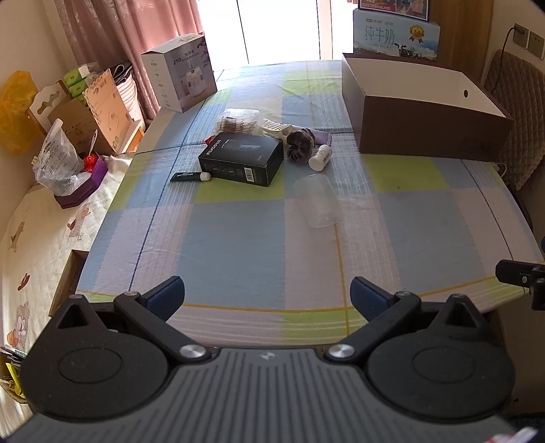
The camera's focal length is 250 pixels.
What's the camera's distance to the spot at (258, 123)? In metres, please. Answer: 0.469 m from the camera.
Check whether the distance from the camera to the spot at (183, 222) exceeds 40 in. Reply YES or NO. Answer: NO.
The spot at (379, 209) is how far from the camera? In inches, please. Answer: I'd say 14.0 in.
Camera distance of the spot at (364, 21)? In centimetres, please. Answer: Depth: 56.0 cm.
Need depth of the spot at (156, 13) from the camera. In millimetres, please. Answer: 1128 mm or so.
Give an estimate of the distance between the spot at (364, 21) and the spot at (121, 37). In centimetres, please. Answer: Looks like 152.9 cm.
